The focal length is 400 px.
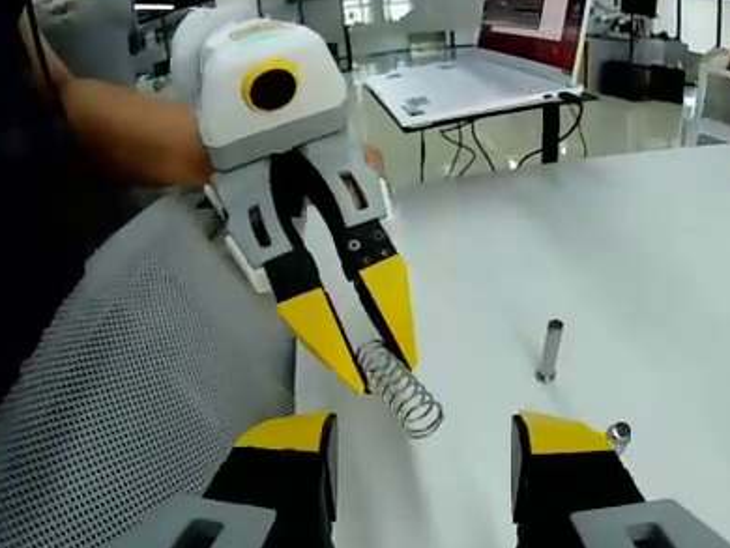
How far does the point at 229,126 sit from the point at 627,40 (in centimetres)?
566.8

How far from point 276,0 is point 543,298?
6384 millimetres

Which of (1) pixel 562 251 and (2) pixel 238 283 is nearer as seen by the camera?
(2) pixel 238 283

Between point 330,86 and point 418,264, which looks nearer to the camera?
point 330,86

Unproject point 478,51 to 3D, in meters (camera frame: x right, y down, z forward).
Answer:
(0.221, -0.451, 0.687)

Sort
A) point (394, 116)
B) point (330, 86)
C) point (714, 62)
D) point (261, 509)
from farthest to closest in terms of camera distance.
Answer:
point (714, 62)
point (394, 116)
point (330, 86)
point (261, 509)

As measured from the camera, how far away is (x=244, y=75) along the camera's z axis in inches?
6.11

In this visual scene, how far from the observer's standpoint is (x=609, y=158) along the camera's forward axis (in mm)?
607

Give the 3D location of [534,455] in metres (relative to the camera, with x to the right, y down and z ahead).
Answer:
(0.039, 0.045, 0.082)

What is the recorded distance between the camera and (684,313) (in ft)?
0.954

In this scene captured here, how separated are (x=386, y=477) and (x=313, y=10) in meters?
6.266

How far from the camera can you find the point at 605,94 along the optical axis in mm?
4132

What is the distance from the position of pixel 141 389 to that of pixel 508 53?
0.697 metres

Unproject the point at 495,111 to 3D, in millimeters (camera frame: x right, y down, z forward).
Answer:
(160, -204, 448)

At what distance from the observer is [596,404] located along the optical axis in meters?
0.250

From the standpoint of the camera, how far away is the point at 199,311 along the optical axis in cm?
28.9

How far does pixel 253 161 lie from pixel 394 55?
18.751 feet

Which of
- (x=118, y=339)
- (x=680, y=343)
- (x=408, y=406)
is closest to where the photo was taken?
(x=408, y=406)

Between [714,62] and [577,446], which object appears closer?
[577,446]

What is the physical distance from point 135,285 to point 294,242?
14.1 centimetres

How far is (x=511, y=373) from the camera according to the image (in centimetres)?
29.5

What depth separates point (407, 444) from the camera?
10.38 inches

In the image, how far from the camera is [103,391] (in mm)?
189
